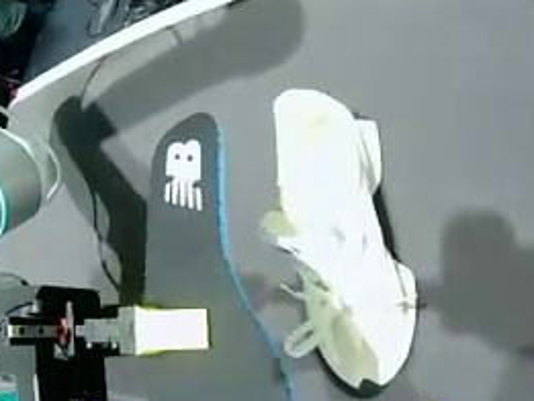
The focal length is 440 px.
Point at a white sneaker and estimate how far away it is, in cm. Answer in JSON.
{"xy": [359, 291], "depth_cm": 36.7}
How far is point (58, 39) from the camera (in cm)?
203.9
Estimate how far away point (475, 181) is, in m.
0.404
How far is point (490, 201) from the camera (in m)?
0.396
